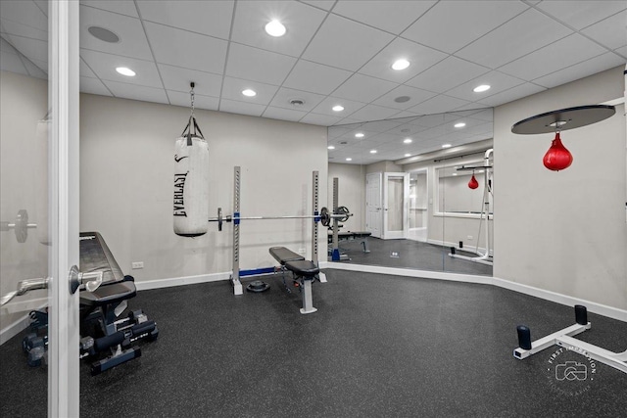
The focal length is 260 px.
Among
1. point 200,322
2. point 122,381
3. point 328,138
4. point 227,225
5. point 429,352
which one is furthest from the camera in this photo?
point 328,138

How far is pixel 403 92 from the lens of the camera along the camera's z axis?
3377mm

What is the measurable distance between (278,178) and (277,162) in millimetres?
284

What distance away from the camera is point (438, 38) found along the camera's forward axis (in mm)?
2305

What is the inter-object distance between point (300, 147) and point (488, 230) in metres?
3.75

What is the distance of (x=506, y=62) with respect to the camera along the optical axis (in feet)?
8.79

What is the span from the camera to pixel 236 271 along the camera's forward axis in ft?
12.2

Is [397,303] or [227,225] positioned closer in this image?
[397,303]

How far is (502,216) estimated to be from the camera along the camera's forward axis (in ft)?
12.5

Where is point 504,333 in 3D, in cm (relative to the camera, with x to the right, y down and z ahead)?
(180, 117, 246)

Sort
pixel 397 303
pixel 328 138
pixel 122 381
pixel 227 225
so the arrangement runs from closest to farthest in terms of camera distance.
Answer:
1. pixel 122 381
2. pixel 397 303
3. pixel 227 225
4. pixel 328 138

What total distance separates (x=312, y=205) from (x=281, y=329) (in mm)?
2460

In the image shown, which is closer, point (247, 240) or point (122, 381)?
point (122, 381)

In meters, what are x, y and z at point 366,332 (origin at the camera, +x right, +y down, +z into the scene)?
(0.51, 1.17, 2.47)

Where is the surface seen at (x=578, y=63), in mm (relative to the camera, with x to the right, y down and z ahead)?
(2729, -1503, 2680)

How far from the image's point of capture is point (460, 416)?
152 cm

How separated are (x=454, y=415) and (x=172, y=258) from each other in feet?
12.0

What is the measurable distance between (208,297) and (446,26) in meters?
3.80

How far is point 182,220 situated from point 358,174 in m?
4.22

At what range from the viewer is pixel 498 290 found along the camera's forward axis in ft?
12.1

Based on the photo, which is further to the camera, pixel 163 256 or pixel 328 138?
pixel 328 138

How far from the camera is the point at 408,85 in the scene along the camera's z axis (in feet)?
10.4

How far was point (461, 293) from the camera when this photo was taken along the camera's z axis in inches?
140
